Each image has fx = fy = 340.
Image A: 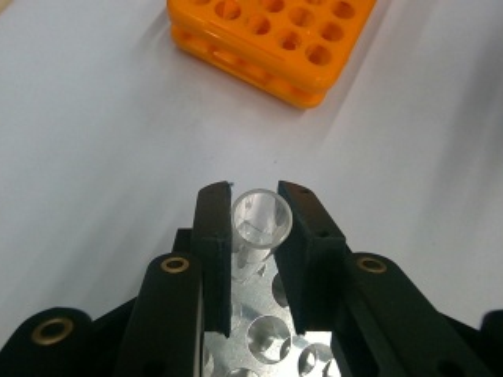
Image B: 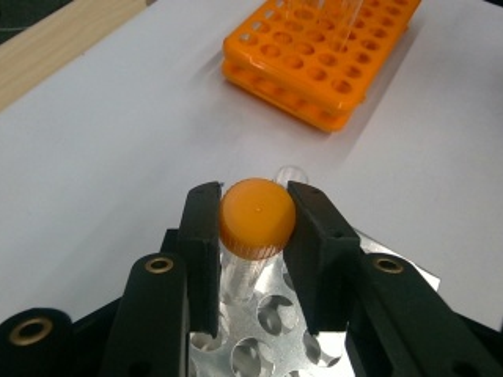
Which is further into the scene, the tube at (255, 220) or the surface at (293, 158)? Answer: The surface at (293, 158).
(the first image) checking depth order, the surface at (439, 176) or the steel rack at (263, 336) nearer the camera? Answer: The steel rack at (263, 336).
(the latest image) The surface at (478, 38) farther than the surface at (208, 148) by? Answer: 5 inches.
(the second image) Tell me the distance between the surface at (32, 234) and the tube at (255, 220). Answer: 8 inches.
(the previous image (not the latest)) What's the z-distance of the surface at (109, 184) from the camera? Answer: 9 inches.
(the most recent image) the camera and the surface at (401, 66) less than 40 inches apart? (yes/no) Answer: Yes.
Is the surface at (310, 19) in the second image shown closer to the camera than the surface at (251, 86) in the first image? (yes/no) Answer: No.
